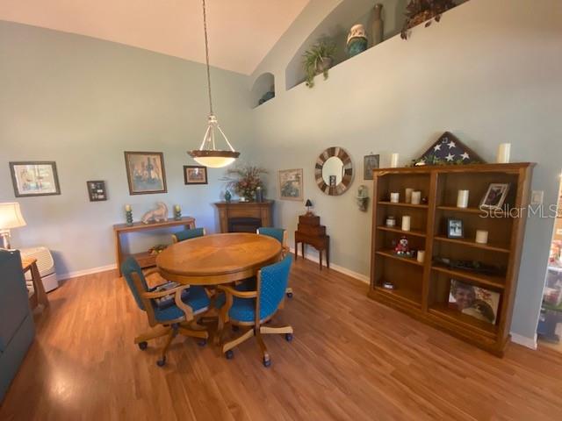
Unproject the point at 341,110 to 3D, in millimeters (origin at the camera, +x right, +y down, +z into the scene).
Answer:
(881, -1459, 3365)

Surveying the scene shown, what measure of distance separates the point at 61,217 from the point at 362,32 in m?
5.18

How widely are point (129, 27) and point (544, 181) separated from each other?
17.9 feet

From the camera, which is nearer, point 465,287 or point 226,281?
point 226,281

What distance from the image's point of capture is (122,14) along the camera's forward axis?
3.33 meters

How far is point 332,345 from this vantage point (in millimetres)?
2139

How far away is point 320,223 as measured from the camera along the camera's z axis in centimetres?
396

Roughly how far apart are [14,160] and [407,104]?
5302 mm

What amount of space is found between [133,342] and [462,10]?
14.6 feet

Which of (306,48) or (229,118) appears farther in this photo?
(229,118)

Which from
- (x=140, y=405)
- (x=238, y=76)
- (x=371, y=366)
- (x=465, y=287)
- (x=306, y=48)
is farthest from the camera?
(x=238, y=76)

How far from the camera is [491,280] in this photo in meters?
2.00

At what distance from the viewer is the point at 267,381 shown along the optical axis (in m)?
1.78

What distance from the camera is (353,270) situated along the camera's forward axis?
3527 millimetres

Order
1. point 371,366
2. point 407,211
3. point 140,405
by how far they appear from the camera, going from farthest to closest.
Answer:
point 407,211
point 371,366
point 140,405

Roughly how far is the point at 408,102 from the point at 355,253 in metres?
2.10

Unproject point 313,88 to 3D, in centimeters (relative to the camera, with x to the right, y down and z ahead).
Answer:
(53, -198, 372)

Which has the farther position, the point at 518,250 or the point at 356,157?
the point at 356,157

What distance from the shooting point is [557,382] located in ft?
5.60

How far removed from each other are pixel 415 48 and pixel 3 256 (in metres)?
4.43

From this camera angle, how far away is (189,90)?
14.7 feet

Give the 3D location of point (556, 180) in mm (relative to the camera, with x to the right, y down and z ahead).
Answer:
(2175, -239, 1815)

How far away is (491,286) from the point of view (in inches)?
84.8
